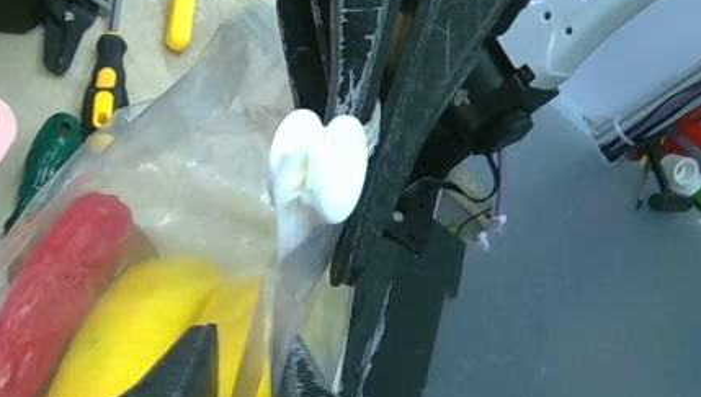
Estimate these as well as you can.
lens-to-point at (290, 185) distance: 13.5 centimetres
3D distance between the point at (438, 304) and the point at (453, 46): 45.1 centimetres
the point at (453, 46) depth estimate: 13.3 centimetres
